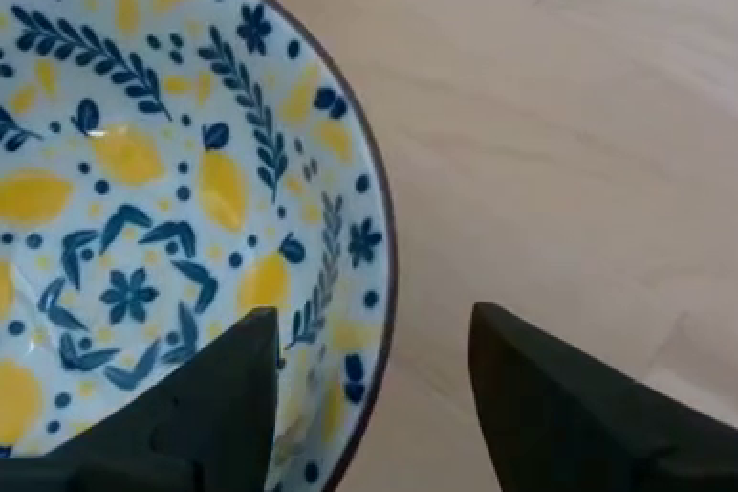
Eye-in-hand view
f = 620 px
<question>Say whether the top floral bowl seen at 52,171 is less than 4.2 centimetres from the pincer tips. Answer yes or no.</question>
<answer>No</answer>
